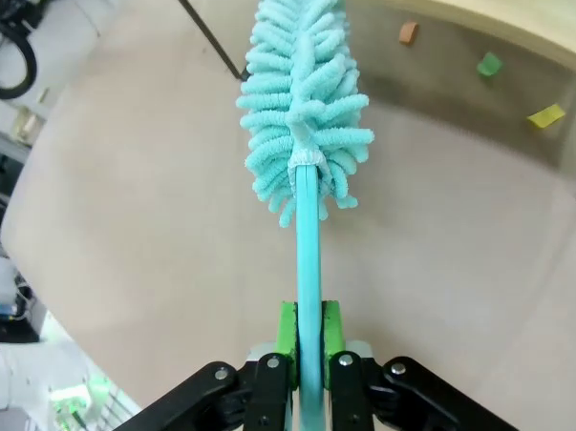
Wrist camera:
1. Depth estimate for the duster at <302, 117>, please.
Approx. 0.140 metres.
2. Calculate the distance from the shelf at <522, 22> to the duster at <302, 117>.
Approx. 0.147 metres.
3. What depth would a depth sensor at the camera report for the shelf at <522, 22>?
Approx. 0.143 metres.
